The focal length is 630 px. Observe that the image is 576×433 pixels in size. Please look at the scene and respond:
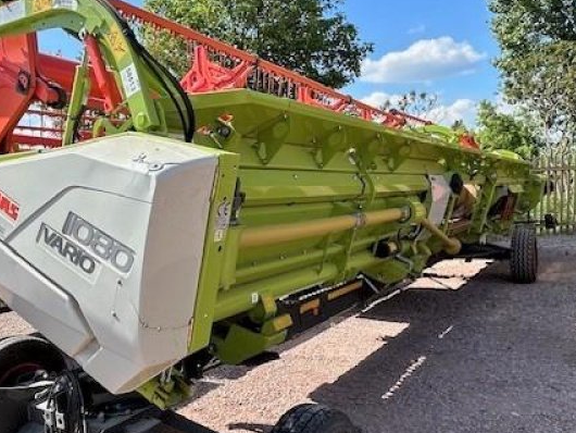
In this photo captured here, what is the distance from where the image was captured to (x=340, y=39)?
20.1 metres

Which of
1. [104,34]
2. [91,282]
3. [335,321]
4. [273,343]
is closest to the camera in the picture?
[91,282]

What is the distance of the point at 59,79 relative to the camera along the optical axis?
347cm

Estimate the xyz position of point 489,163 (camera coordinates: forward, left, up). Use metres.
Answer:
(7.07, -2.18, 0.57)

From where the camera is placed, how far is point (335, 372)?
15.3 feet

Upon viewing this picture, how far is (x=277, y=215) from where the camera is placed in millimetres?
2938

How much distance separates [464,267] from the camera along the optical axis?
9.59 metres

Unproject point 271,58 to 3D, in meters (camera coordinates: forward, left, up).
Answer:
(19.32, 0.53, 4.78)

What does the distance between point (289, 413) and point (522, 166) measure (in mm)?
7409

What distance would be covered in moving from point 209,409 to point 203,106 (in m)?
2.15

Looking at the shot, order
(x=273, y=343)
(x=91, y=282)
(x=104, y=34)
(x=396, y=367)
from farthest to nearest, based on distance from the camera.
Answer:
(x=396, y=367) → (x=273, y=343) → (x=104, y=34) → (x=91, y=282)

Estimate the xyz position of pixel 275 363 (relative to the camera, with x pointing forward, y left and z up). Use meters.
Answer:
(4.76, 0.10, -1.13)

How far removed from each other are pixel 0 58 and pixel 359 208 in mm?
2137

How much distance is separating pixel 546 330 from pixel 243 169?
4263 mm

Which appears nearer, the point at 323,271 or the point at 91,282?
the point at 91,282

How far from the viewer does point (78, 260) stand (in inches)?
75.6

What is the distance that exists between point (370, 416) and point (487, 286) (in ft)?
15.3

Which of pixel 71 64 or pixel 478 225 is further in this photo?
pixel 478 225

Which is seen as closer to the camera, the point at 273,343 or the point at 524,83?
the point at 273,343

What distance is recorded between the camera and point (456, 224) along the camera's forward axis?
22.5 ft

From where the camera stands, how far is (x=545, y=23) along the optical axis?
21673 mm

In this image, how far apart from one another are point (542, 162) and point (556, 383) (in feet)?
34.9

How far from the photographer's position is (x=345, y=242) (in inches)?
146
